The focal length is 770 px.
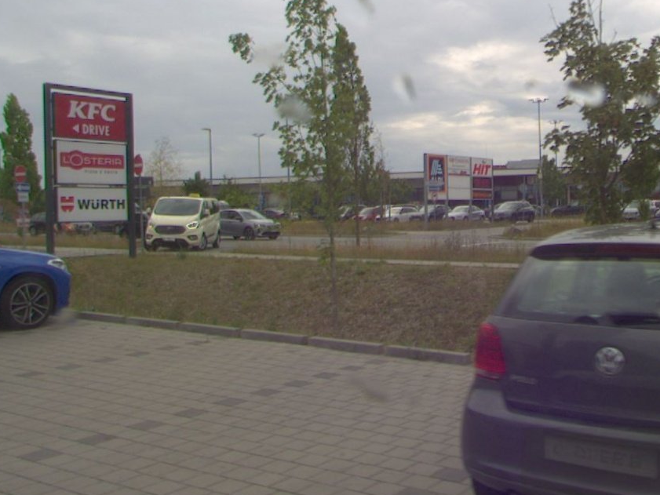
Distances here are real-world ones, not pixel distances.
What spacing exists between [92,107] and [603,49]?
1541 cm

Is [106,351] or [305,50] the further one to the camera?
[305,50]

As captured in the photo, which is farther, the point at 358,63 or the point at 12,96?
the point at 12,96

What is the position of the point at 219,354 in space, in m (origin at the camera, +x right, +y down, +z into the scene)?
(-1.14, 1.10, 8.59)

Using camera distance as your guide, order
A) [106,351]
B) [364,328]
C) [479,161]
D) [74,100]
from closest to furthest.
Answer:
[106,351], [364,328], [74,100], [479,161]

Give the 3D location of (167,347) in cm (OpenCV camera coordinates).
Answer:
(-178, 107, 917)

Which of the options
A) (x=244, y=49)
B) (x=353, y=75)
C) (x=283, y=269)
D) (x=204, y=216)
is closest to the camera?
(x=244, y=49)

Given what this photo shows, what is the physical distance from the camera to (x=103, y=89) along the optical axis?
21696mm

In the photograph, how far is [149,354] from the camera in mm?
8770

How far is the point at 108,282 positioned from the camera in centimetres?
1910

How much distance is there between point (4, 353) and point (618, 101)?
7.80 m

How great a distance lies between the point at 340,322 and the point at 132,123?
31.5ft

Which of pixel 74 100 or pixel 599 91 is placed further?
pixel 74 100

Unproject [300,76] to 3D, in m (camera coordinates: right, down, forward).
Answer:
(-0.51, -3.17, 14.94)

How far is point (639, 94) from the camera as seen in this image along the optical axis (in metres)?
9.97

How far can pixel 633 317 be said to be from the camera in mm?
3244

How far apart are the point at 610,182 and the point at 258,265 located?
432 inches

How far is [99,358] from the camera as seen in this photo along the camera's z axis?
8642 mm

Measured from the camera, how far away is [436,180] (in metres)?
46.0

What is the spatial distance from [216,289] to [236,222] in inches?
769

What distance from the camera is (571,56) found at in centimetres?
1119

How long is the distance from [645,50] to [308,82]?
563cm

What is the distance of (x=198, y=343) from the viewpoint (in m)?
9.36
